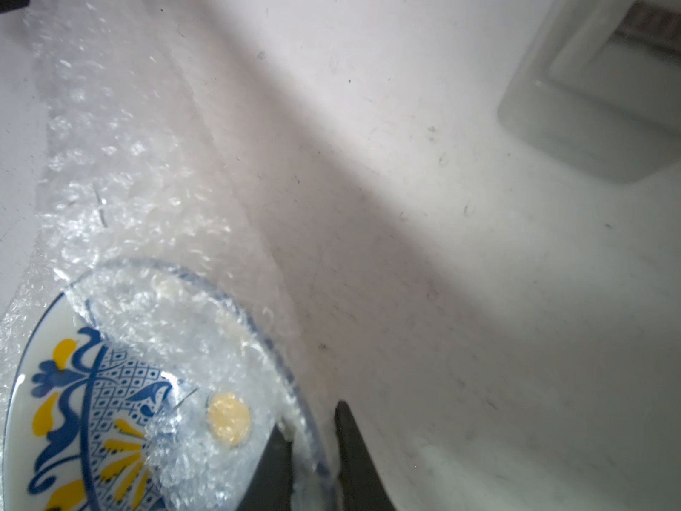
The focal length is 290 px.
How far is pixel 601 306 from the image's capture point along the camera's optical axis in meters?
0.10

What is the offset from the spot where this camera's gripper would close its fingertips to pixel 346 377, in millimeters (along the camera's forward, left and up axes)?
(26, -10, 3)

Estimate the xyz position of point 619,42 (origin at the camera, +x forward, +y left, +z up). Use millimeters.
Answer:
(74, -65, 47)

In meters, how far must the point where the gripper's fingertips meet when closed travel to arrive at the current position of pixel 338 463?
0.02

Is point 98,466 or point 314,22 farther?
point 314,22

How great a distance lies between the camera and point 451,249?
0.11m

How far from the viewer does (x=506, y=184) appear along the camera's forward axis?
112 mm

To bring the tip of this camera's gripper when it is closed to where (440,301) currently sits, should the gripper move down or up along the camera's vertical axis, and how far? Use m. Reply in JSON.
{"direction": "up", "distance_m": 0.034}

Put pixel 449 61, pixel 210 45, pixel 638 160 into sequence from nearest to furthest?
pixel 638 160, pixel 449 61, pixel 210 45

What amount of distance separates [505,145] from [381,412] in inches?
4.20

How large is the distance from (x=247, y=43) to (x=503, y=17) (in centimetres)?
11.0

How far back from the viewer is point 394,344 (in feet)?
0.39

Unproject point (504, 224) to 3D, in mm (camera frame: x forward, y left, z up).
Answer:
(111, -59, 11)

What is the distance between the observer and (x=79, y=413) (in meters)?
0.10

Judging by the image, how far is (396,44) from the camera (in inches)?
4.77

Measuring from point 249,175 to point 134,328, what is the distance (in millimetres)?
75

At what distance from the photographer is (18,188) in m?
0.16

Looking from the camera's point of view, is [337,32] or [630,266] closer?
[630,266]

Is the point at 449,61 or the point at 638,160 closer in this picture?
the point at 638,160

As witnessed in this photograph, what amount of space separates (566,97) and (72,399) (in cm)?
18.8

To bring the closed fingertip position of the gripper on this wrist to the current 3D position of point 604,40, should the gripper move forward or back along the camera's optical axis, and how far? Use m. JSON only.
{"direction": "back", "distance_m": 0.020}

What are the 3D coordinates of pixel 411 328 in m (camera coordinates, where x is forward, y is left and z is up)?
(0.116, -0.027, -0.027)

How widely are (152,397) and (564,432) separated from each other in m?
0.16

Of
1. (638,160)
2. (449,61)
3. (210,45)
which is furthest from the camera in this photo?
(210,45)

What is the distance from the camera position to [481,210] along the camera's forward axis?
0.369 ft

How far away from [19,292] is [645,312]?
296 mm

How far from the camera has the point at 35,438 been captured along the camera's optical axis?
0.09 metres
